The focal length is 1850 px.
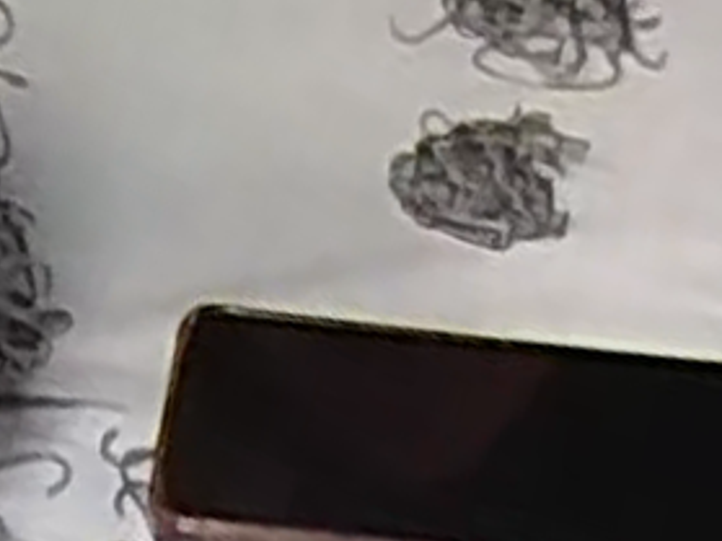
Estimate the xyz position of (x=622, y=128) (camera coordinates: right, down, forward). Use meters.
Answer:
(0.081, -0.044, 0.589)

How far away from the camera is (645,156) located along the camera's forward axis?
22.86 inches

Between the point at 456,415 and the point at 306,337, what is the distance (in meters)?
0.046

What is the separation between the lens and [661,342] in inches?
20.55

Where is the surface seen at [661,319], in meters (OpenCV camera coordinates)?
(0.084, 0.014, 0.530)

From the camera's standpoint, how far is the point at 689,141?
590 millimetres

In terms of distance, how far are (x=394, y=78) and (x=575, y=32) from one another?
71 mm

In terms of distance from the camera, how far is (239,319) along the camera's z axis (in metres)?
0.497

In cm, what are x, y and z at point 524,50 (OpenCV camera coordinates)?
(5.3, -7.2, 61.7)

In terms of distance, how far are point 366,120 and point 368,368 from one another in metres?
0.114

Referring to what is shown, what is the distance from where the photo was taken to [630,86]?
611mm

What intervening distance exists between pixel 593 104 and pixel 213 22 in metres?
0.123

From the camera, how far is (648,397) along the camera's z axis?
0.487 meters

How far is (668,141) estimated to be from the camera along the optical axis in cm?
59.0

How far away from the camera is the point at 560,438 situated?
472 millimetres

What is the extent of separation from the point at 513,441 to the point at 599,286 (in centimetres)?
7.9

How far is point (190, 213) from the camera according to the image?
0.533 m
